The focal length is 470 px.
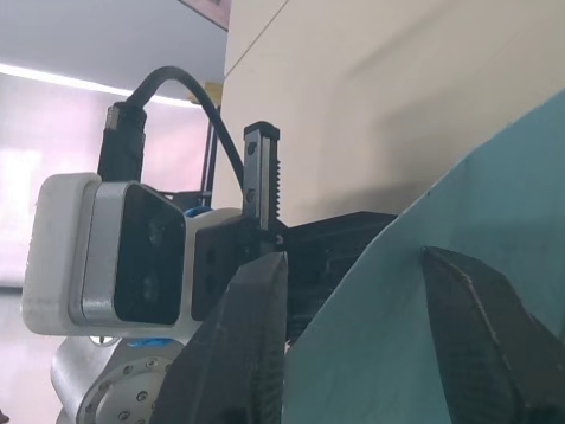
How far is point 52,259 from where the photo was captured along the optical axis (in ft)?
0.40

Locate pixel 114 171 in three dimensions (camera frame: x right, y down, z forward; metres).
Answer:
(-0.055, -0.013, 0.156)

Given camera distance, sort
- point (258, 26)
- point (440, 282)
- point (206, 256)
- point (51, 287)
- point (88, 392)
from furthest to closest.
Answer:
point (258, 26), point (88, 392), point (206, 256), point (51, 287), point (440, 282)

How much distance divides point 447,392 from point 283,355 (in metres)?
0.03

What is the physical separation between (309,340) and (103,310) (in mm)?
57

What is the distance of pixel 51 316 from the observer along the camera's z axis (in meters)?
0.12

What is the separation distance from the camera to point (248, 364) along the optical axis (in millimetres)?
63

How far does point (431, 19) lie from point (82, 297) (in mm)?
156

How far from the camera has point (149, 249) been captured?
140 millimetres

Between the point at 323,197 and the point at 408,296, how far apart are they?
16.0 cm

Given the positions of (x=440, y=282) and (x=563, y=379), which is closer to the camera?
(x=563, y=379)

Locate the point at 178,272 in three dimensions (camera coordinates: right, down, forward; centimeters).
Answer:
(-3.5, 2.1, 16.0)

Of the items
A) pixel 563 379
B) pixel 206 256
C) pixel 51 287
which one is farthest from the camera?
pixel 206 256

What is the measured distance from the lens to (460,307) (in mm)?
74

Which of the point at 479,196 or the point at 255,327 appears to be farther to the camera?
the point at 479,196

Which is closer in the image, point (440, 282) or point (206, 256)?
point (440, 282)

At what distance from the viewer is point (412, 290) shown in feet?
0.31

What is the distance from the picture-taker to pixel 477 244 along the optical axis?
0.335 feet

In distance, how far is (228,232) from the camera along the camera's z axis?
163 millimetres

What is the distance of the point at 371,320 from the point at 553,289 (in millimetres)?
46

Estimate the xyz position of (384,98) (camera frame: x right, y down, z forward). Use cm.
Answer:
(4.6, -5.1, 20.6)

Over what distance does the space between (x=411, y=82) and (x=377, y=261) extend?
0.12 meters

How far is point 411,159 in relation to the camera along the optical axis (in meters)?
0.18
